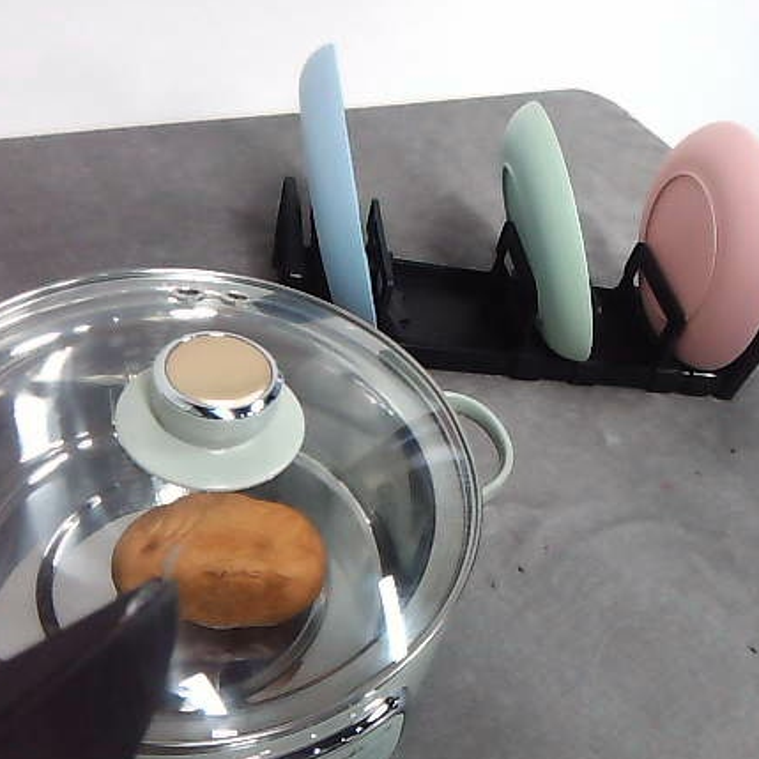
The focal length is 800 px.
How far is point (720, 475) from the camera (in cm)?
65.5
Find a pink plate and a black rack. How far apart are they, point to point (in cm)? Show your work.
Pink plate: pixel (712, 216), depth ≈ 59.9 cm
Black rack: pixel (459, 319), depth ≈ 68.1 cm
Offset in the image plane ≈ 20.2 cm
Depth offset = 68.1 − 59.9 = 8.2 cm
Straight-line distance = √(offset in the image plane² + depth offset²) = √(20.2² + 8.2²) = 21.8 cm
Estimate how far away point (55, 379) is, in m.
0.378
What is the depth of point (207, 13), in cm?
71.5
